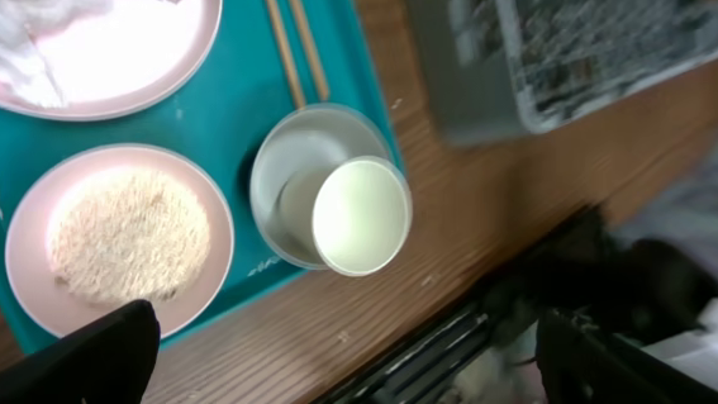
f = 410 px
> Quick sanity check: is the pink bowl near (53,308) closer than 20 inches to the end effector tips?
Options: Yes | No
Yes
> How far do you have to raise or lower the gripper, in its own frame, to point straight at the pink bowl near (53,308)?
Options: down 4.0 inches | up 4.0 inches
down 4.0 inches
